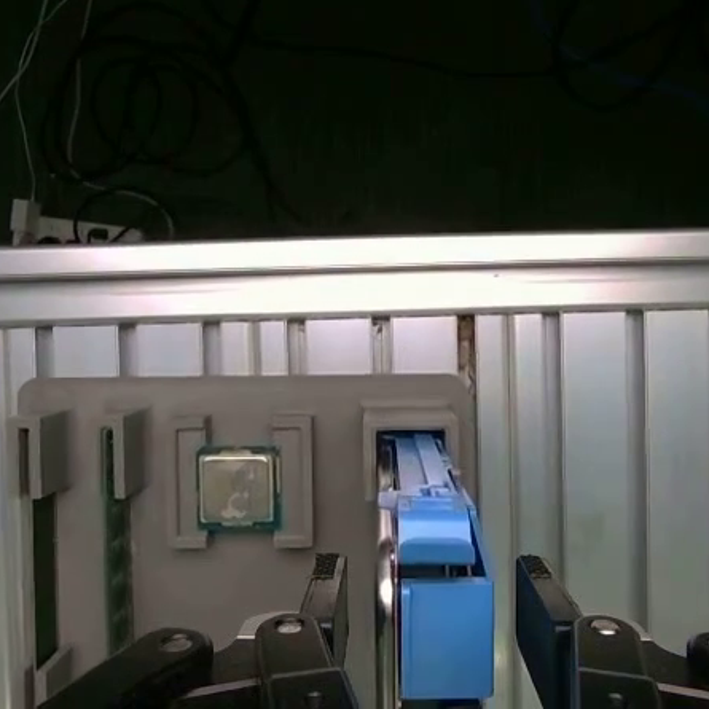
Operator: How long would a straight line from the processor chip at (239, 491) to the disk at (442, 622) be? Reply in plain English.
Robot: The vector from the processor chip to the disk has a length of 159 millimetres.
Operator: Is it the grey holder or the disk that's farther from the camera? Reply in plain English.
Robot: Comparing the grey holder with the disk, the object at greater depth is the grey holder.
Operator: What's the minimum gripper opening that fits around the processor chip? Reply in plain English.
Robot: The width of the processor chip is 35 millimetres.
